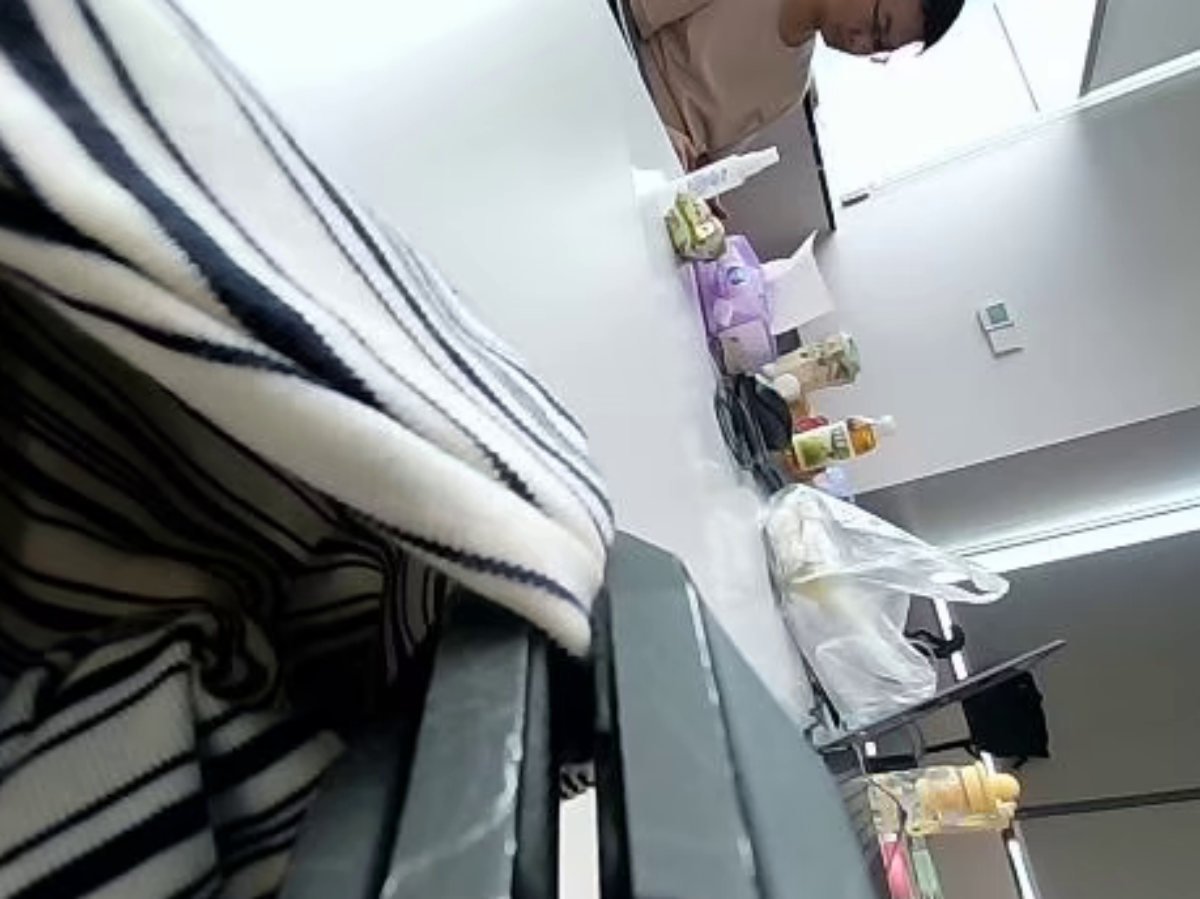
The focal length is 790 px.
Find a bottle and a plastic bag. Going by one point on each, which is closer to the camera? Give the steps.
Bottle: at (845, 437), depth: about 111.7 cm
Plastic bag: at (845, 568), depth: about 82.8 cm
Comparison: 82.8 < 111.7
Closer: plastic bag
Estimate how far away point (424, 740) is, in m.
0.059
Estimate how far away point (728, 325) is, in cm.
87.7
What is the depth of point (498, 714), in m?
0.061
